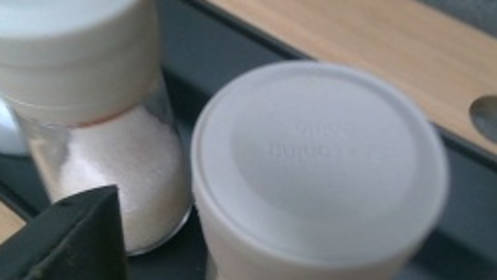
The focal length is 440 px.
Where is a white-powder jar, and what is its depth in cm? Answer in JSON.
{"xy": [86, 99], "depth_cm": 12.4}
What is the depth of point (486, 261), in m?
0.239
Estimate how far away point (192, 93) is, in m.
0.284
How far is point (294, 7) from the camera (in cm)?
36.3
